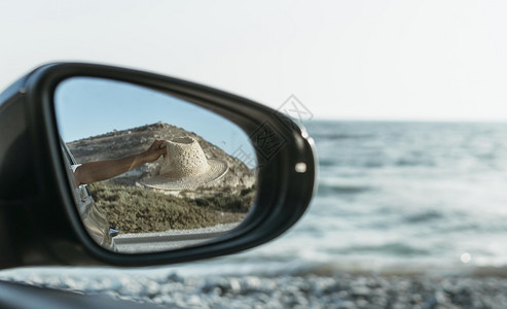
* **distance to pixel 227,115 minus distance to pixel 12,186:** 5.5 inches
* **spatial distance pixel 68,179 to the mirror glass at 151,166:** 2.7 inches
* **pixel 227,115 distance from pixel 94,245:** 6.9 inches
